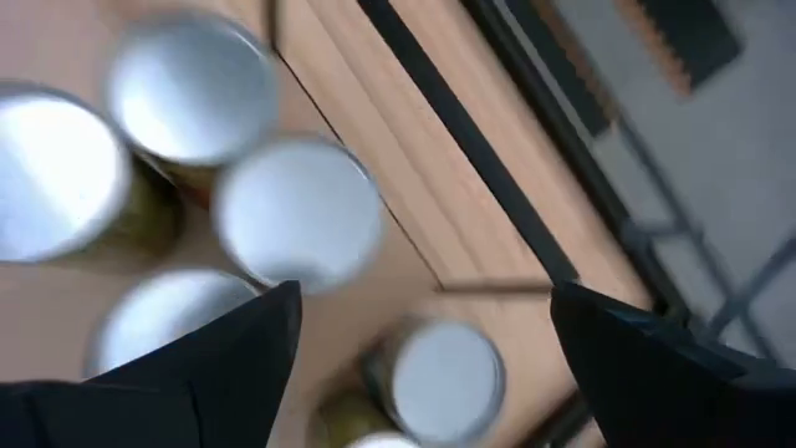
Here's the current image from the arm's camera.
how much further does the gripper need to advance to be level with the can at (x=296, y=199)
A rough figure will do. about 7 cm
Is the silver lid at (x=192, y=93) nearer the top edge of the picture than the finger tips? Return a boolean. true
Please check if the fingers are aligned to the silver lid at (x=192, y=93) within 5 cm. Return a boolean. false
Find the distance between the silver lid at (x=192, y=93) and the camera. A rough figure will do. about 17 cm
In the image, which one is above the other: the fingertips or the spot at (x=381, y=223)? the spot at (x=381, y=223)
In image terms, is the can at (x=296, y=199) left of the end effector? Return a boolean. true
